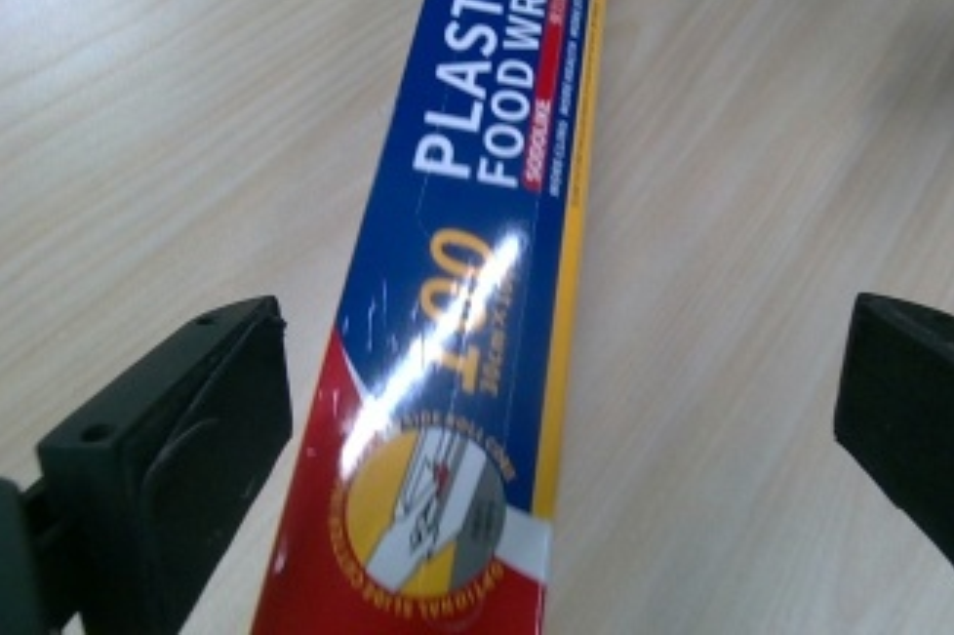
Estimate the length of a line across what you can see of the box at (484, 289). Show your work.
Real span ≈ 5.1 cm
Edge pixels: (345, 274), (575, 300)
Span in pixels = √((575 − 345)² + (300 − 274)²) = 231 px
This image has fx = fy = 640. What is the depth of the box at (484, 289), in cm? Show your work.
Distance = focal length × real span ÷ span in pixels = 640 × 5.1 ÷ 231 = 14.1 cm
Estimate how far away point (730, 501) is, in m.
0.187
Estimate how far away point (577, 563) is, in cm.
17.4
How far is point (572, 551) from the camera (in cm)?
17.5
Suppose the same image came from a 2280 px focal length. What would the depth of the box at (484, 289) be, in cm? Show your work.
Distance = focal length × real span ÷ span in pixels = 2280 × 5.1 ÷ 231 = 50.3 cm
